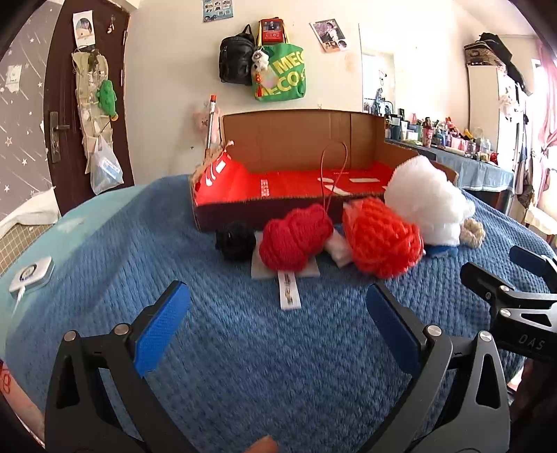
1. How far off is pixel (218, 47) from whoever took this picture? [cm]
103.7 centimeters.
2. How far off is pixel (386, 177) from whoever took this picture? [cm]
40.8 centimeters.
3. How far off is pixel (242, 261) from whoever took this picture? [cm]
19.0 centimeters.
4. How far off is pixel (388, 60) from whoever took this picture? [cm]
112.6 centimeters.
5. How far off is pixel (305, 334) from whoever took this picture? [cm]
12.2 centimeters.
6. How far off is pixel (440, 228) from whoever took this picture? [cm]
14.1 centimeters.
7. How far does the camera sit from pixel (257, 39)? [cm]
96.4 centimeters.
